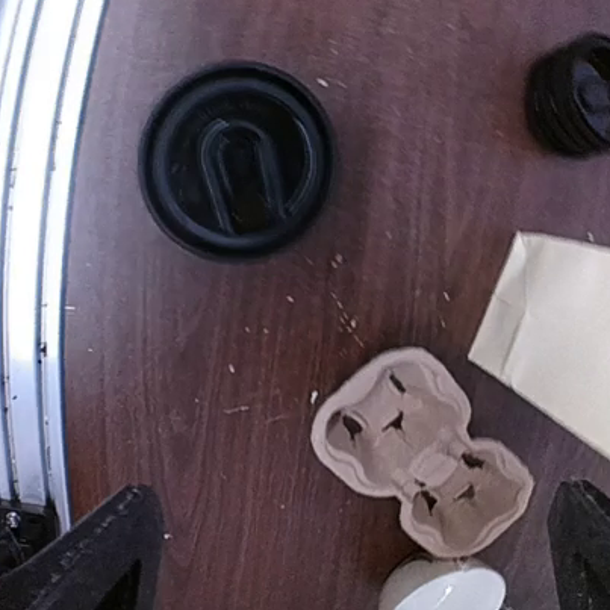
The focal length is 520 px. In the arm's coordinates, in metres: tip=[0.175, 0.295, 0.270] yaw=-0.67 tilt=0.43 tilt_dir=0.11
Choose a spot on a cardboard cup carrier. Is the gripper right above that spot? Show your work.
Cardboard cup carrier: at (420, 451)
Spot straight below the gripper: (233, 288)
Offset right in the picture ~ 0.122 m
Offset up in the picture ~ -0.127 m
Picture right, in the arm's axes = (cos(yaw), sin(yaw)) = (cos(-0.67), sin(-0.67)) = (0.784, -0.621)
Picture up, in the arm's axes = (-sin(yaw), cos(yaw)) = (0.621, 0.784)
Move = offset right * picture right + offset up * picture up = 0.122 * (0.784, -0.621) + (-0.127) * (0.621, 0.784) = (0.017, -0.175) m
Goal = tip + move = (0.175, 0.295) + (0.017, -0.175) = (0.192, 0.120) m
Distance to move = sqrt(0.017**2 + (-0.175)**2) = 0.176 m
Lined up (within 0.02 m)? 0.176 >= 0.02, so no
